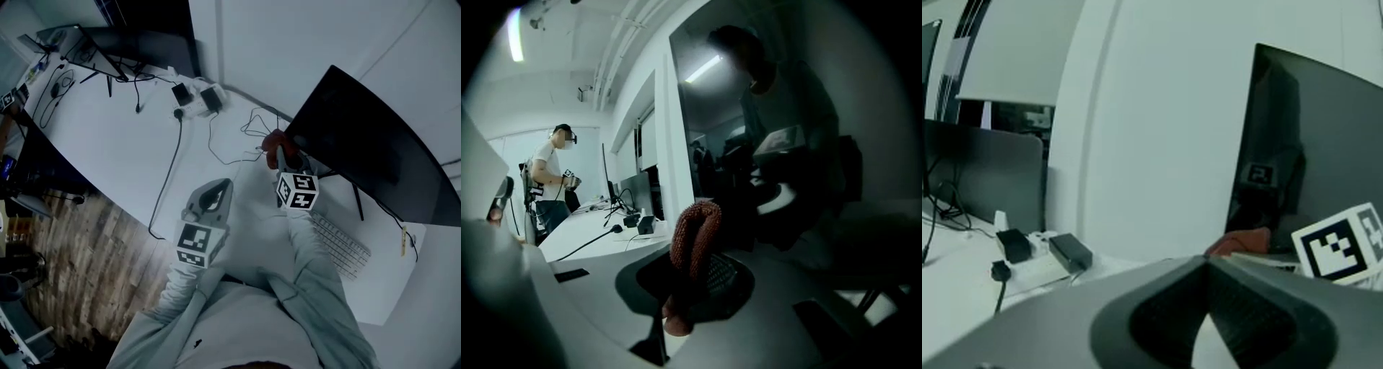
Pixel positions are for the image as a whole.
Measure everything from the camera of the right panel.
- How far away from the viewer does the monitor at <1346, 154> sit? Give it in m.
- About 0.249m
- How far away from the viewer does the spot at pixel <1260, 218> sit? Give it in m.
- About 0.301m
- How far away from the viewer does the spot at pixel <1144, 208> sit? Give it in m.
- About 0.564m
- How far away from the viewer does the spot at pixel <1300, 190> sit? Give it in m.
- About 0.278m
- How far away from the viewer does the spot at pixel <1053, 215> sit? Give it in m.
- About 0.572m
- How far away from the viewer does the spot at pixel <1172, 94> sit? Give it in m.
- About 0.504m
